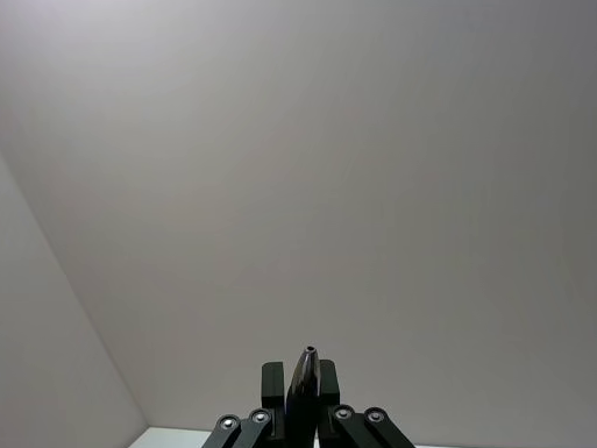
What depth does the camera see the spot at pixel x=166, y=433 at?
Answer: 0.879 metres
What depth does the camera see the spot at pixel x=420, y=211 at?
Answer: 0.500 metres
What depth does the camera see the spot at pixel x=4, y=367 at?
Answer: 0.726 metres
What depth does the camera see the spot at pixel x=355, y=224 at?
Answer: 0.544 metres
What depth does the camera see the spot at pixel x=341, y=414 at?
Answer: 0.149 metres
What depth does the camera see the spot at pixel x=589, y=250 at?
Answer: 0.432 metres
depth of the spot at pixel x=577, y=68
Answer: 0.385 metres
